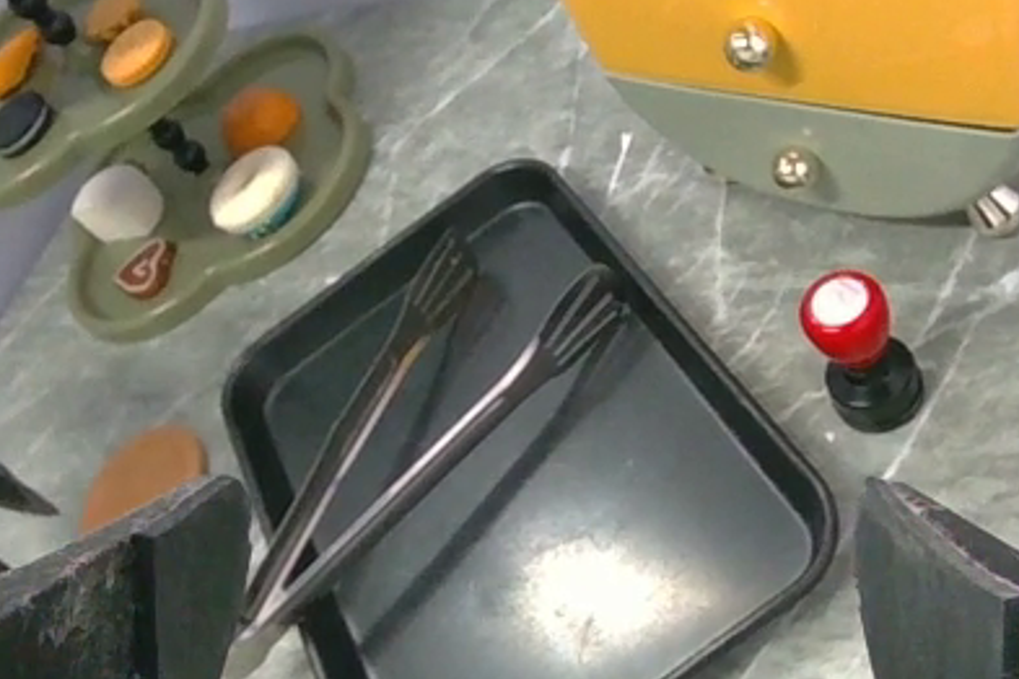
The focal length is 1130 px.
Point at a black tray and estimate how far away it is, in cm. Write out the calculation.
Pixel: (628, 529)
Edges: (300, 632), (701, 341)
Span in the image = √((701 − 300)² + (632 − 341)²) = 495 px
True span ≈ 24.2 cm
Distance = focal length × true span / span in the image = 1130 × 24.2 / 495 = 55.2 cm
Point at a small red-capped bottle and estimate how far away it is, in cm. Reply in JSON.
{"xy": [872, 379], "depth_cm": 48.5}
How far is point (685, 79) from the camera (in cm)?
52.5
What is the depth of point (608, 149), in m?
0.679
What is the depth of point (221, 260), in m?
0.758
